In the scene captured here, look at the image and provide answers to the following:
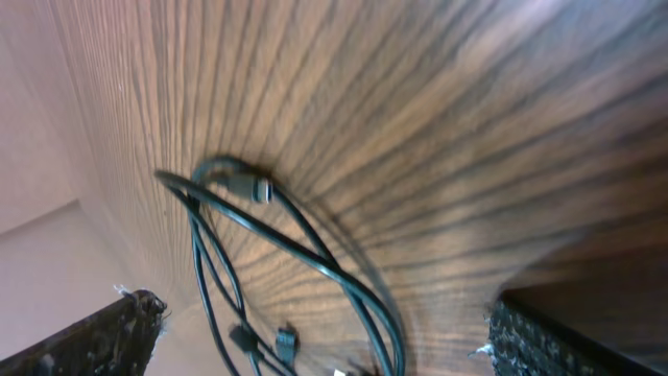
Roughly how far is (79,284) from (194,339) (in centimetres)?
44.2

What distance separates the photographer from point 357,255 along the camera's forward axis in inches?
5.06

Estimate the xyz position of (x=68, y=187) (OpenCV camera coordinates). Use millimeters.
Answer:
(-575, 3, 734)

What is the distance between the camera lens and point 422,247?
4.08 inches

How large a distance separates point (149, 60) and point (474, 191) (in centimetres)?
15.9

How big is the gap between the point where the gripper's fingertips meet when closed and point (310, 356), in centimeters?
14.9

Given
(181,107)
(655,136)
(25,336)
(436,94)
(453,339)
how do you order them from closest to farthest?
(655,136) → (436,94) → (453,339) → (181,107) → (25,336)

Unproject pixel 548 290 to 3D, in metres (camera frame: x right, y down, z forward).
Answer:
(0.053, 0.026, 0.082)

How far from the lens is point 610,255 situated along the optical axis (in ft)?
0.227

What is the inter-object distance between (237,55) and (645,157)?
0.367ft

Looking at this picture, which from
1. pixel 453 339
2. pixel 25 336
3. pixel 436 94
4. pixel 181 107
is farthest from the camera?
pixel 25 336

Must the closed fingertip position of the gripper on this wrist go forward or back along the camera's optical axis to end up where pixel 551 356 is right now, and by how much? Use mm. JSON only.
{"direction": "back", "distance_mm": 24}

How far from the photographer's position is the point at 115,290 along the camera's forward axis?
2.785ft

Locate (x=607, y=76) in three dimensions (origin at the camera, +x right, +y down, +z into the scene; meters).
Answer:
(0.046, -0.018, 0.055)

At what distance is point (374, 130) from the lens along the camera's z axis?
0.306ft

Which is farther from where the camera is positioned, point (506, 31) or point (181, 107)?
point (181, 107)

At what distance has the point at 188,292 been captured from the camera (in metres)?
0.402

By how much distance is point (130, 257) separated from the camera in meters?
0.607

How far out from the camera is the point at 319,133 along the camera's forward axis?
109 mm

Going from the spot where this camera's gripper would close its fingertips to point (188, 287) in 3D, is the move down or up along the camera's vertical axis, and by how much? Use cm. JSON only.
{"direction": "down", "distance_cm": 8.1}

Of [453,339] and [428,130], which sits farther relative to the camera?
[453,339]

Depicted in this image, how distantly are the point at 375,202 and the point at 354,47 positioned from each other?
0.153 feet

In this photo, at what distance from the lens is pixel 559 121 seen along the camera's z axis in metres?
0.063

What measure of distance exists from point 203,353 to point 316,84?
2.132 ft

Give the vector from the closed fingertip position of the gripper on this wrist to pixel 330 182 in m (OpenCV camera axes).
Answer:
(0.000, -0.036, 0.023)

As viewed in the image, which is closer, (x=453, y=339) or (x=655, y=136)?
(x=655, y=136)
